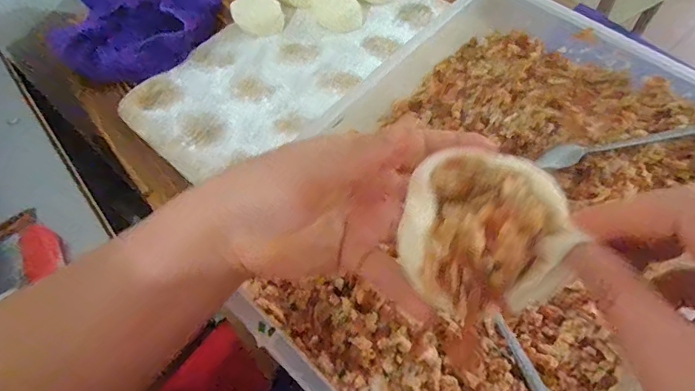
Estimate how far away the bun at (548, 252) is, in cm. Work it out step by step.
Edges: (396, 237), (589, 237)
Physical size ≈ 8.1 cm
Size in pixels = 589 - 396 = 193 px
Focal length ≈ 440 px
Depth = focal length × physical size / size in pixels = 440 × 8.1 / 193 = 18.5 cm
